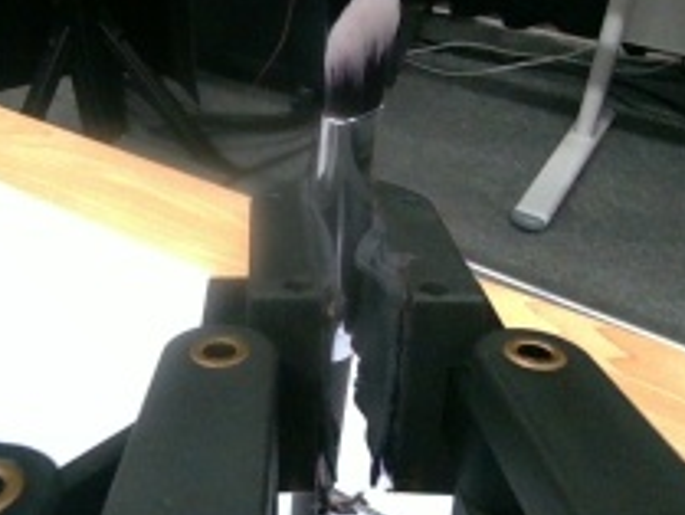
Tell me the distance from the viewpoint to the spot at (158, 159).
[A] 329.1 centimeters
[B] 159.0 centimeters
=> B
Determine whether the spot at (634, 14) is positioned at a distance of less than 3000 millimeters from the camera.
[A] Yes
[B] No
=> A
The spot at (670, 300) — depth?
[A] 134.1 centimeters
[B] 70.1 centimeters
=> A
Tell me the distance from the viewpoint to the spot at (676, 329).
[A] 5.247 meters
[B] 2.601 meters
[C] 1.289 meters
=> C
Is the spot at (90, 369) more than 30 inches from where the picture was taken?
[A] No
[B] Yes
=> A
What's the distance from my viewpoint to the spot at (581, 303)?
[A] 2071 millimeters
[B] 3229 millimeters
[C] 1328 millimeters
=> C
